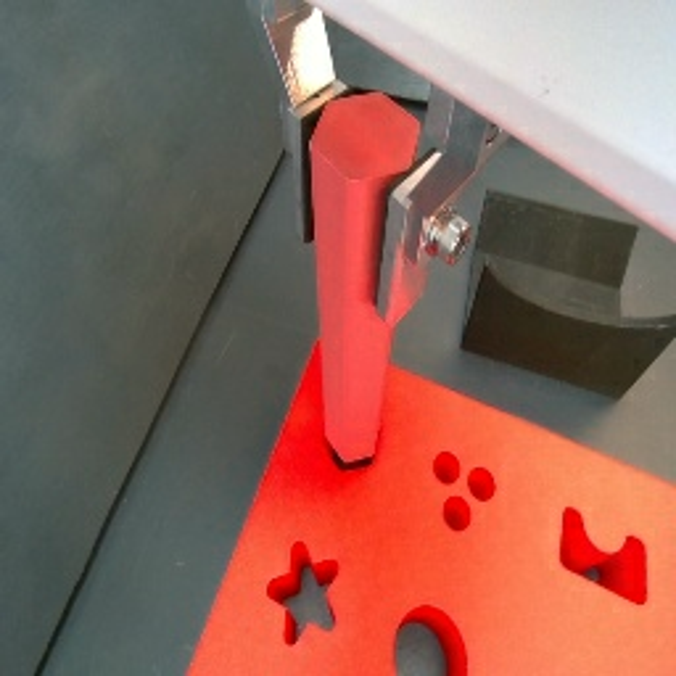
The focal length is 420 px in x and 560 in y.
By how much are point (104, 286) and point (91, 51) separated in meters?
0.135

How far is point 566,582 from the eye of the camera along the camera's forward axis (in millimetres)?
211

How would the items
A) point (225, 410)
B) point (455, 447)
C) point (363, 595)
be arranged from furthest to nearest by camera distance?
1. point (225, 410)
2. point (455, 447)
3. point (363, 595)

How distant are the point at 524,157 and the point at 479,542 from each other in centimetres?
32.3

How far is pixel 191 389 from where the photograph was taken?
1.064 ft

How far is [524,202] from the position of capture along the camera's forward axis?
345 millimetres

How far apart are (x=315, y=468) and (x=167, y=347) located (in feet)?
0.497

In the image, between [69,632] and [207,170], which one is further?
[207,170]

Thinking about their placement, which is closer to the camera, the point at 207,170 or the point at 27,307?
the point at 27,307

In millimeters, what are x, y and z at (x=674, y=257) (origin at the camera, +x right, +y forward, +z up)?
(302, 359, 55)

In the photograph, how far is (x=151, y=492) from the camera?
0.291 metres

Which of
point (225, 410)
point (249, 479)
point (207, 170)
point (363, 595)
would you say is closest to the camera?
point (363, 595)

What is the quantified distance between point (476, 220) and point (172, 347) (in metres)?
0.283

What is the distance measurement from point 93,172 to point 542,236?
1.166 feet

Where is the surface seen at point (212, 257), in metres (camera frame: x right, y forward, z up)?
(-0.102, 0.358, 0.054)

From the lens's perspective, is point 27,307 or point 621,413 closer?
point 27,307

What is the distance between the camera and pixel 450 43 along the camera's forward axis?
0.075 meters

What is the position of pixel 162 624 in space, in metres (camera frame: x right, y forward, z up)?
(-0.105, 0.256, -0.133)

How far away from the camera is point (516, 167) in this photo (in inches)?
16.39

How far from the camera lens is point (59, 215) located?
0.279 m

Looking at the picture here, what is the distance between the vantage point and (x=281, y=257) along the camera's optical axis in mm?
378

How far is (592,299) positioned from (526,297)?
10.4 cm

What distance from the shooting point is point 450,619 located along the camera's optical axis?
20.7 centimetres
